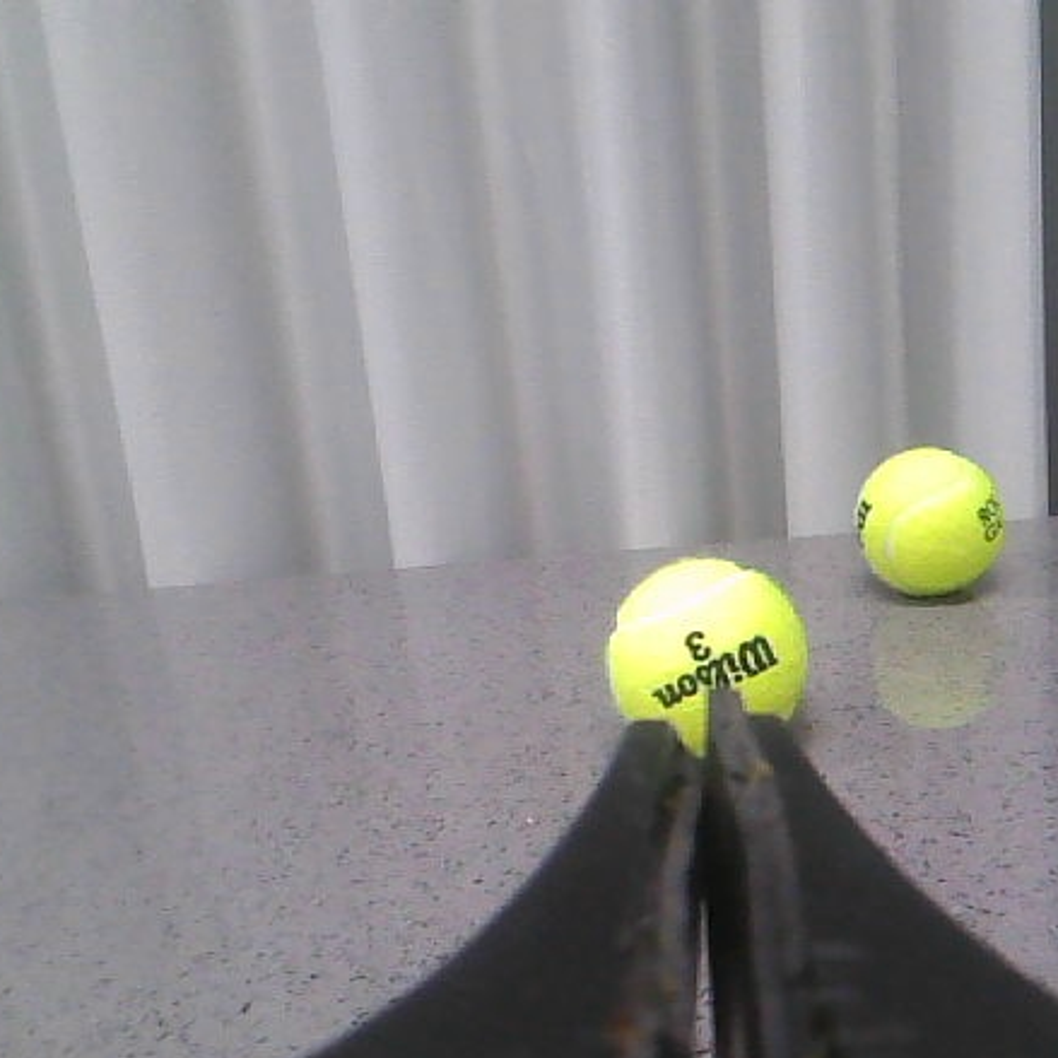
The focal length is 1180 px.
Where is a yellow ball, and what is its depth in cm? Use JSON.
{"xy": [704, 625], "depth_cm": 37.4}
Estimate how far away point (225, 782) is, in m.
0.420
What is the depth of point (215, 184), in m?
0.642
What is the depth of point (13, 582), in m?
0.694
